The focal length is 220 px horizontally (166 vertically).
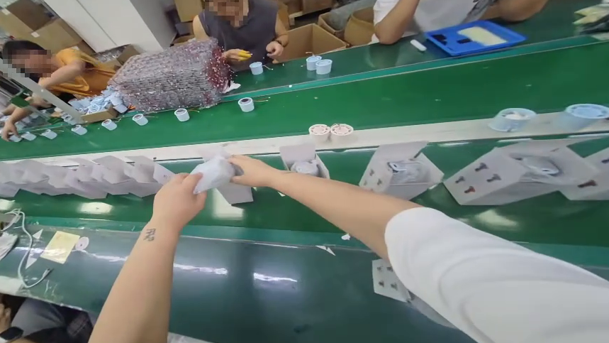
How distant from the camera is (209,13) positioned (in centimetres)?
83.8

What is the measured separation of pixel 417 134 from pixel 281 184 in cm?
53.3

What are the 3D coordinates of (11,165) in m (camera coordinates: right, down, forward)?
(-1.044, -0.001, 0.486)

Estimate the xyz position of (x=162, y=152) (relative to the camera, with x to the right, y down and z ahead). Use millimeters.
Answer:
(-373, -62, 527)

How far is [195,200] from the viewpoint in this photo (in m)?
0.350

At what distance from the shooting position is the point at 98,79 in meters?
1.148

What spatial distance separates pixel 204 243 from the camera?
0.588 metres

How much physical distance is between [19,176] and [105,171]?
0.461 m

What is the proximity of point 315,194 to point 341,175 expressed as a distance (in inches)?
22.27

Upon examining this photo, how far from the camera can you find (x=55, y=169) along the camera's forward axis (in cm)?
50.0

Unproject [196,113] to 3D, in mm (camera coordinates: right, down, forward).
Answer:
(-450, -338, 876)

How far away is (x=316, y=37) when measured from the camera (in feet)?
6.528

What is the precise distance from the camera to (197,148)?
532mm

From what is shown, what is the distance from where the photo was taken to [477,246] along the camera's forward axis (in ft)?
0.862

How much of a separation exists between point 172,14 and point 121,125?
10.170 feet

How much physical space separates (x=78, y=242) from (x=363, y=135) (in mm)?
1022

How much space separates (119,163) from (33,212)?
813mm

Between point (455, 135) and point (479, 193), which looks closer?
point (479, 193)

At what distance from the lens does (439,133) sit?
805 millimetres
